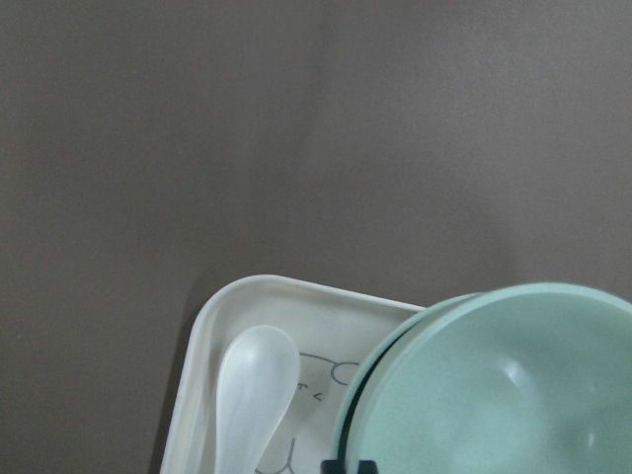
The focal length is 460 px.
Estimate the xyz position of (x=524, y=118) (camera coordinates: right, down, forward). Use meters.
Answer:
(0.108, -0.063, 0.239)

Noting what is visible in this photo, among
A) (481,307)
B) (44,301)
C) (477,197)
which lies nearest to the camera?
(481,307)

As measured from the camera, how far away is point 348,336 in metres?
0.229

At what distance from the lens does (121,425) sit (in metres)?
0.219

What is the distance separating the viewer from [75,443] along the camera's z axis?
8.55 inches

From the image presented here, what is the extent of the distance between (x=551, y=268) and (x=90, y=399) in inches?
9.47

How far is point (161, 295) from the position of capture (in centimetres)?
22.0

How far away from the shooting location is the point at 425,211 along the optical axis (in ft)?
0.767

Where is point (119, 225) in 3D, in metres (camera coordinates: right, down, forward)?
(-0.093, -0.007, 0.217)

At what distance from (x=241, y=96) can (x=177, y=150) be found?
1.59 inches

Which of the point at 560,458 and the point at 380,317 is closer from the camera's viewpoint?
the point at 560,458

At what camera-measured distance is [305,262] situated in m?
0.227

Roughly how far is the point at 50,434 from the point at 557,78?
309 millimetres

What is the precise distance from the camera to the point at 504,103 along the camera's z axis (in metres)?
0.237

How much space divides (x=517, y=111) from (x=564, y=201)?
54 millimetres

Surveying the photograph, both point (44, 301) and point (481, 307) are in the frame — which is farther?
point (44, 301)

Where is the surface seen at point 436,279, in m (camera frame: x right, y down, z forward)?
(0.062, 0.021, 0.235)

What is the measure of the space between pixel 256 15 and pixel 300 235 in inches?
4.29

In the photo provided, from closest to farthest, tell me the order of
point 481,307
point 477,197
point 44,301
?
point 481,307 → point 44,301 → point 477,197

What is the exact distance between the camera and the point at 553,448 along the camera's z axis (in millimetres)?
189

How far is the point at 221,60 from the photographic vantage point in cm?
22.1

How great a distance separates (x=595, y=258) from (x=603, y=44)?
0.114m
